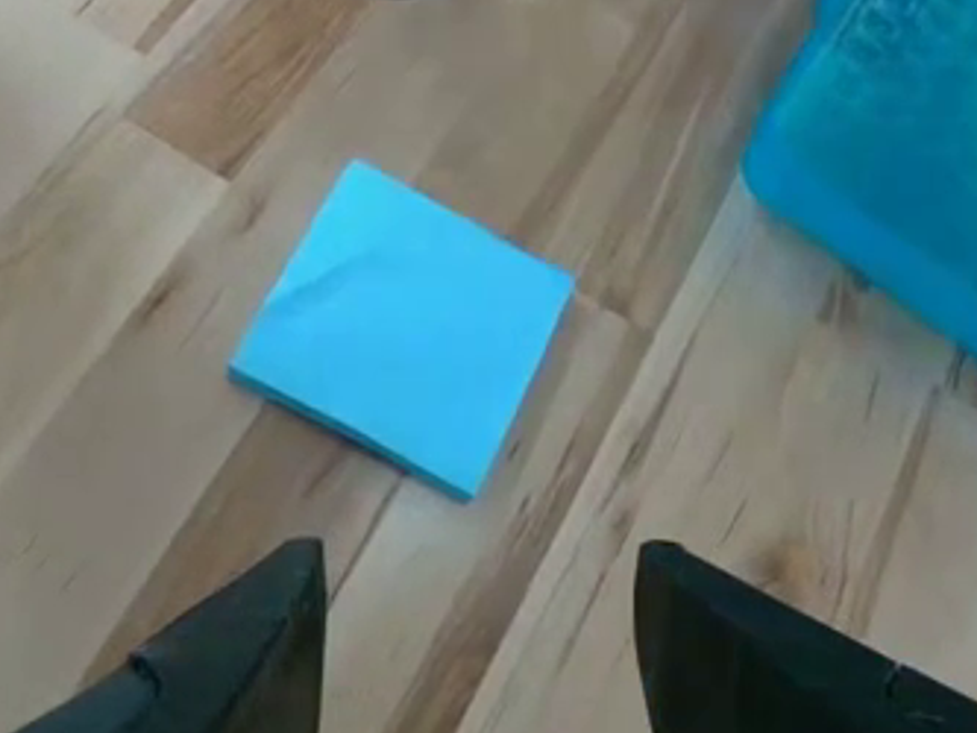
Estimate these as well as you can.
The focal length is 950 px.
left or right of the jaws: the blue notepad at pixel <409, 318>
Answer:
The answer is left.
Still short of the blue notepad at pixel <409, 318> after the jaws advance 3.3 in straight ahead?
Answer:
yes
